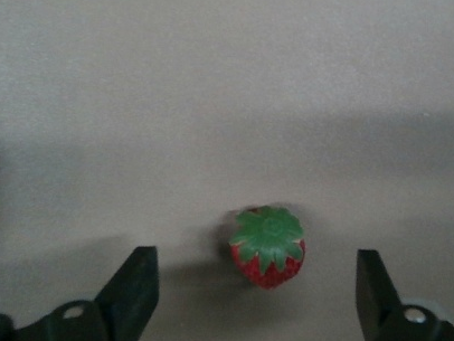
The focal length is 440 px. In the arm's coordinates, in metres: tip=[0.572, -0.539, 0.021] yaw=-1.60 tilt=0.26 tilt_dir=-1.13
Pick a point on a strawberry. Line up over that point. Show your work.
Strawberry: pixel (266, 244)
Going straight down, the gripper lands at: (253, 274)
Gap right in the picture ≈ 0.006 m
Gap up in the picture ≈ 0.012 m
Picture right, in the arm's axes = (cos(yaw), sin(yaw)) = (cos(-1.60), sin(-1.60)) = (-0.029, -1.000)
Picture up, in the arm's axes = (-sin(yaw), cos(yaw)) = (1.000, -0.029)
Move = gap right × picture right + gap up × picture up = 0.006 × (-0.029, -1.000) + 0.012 × (1.000, -0.029) = (0.012, -0.006) m
Target = tip + move = (0.572, -0.539) + (0.012, -0.006) = (0.584, -0.545) m
Length of the move = √(0.012² + (-0.006)²) = 0.013 m
Lined up to begin with (within 0.02 m)? 0.013 < 0.02, so yes
